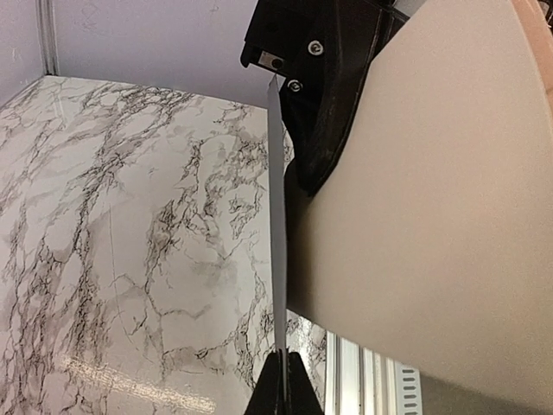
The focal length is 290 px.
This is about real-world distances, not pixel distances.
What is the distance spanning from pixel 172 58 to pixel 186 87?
0.079m

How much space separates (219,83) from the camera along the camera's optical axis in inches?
23.83

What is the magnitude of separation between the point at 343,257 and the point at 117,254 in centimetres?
31.1

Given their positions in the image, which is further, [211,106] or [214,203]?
[211,106]

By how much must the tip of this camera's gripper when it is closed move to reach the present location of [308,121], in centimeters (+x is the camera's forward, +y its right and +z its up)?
(1.9, 1.0, 9.0)

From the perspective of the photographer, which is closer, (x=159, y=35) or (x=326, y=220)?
(x=326, y=220)

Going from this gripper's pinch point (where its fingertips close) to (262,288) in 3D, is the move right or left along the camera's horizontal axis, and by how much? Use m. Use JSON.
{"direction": "left", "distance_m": 0.023}

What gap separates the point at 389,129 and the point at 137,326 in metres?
0.290

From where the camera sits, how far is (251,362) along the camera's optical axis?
264 mm

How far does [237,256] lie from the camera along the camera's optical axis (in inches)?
13.45

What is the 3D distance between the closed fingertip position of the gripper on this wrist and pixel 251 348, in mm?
202

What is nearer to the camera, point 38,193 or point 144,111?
point 38,193

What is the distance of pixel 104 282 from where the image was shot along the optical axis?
27.4 centimetres

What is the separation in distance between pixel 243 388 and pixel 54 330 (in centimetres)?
20.4

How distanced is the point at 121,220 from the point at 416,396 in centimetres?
42.1

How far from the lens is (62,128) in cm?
40.5

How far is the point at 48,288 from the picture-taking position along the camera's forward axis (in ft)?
0.805

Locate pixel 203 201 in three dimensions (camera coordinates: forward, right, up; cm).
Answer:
(38.3, -10.5, 1.7)

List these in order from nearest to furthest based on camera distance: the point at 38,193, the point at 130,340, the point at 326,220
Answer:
the point at 326,220 → the point at 130,340 → the point at 38,193

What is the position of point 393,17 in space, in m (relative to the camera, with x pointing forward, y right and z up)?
(0.095, 0.046, 0.080)

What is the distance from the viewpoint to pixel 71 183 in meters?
0.340

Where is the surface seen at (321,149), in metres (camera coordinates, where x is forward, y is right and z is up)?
(0.080, 0.011, 0.018)

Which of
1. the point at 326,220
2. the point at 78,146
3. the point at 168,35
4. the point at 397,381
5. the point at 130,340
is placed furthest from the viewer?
the point at 168,35

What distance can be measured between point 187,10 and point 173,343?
23.64 inches

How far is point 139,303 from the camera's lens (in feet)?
0.894

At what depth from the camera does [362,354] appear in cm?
29.9

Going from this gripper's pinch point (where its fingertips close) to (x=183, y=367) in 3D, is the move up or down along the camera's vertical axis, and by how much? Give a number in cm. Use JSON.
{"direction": "down", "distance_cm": 9.4}
